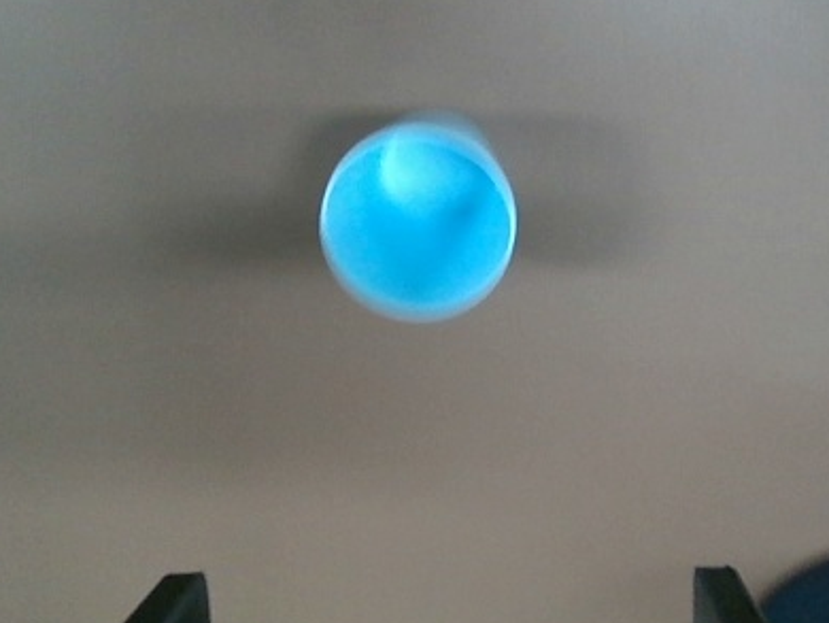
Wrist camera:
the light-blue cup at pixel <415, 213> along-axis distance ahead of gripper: 24.4 cm
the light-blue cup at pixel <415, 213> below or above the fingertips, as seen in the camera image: above
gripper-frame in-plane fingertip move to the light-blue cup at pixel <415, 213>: left 3.2 cm, then up 6.4 cm
